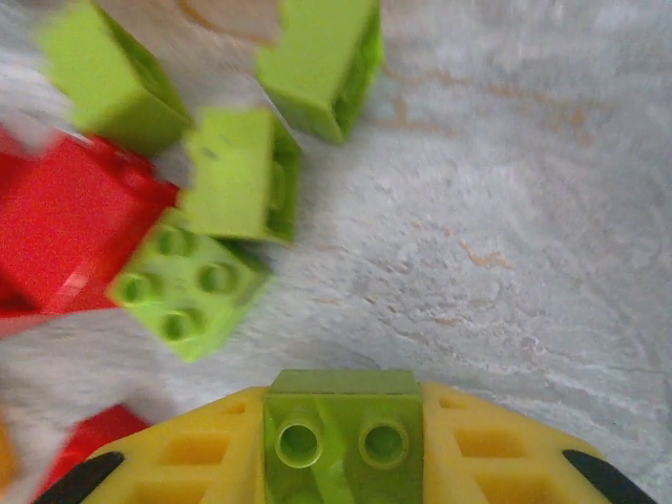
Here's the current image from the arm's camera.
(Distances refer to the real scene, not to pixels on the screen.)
A straight line from the spot at (546, 112) to the spot at (334, 58) would be 6.7 centimeters long.
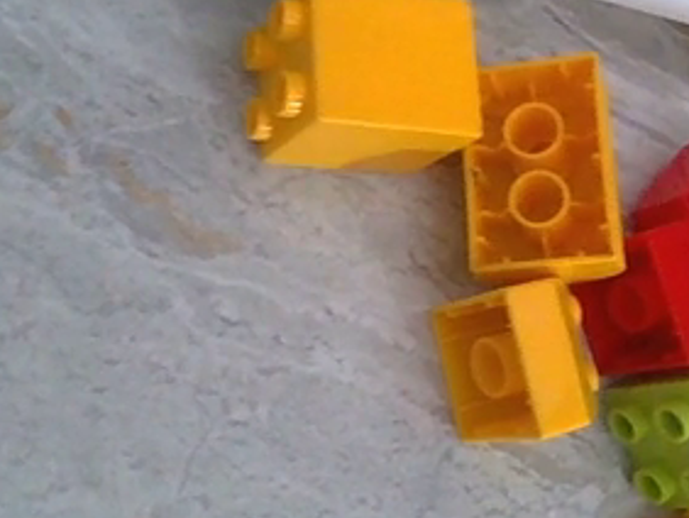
A straight line from the spot at (3, 169) to the spot at (252, 174) would be 5.3 centimeters long.
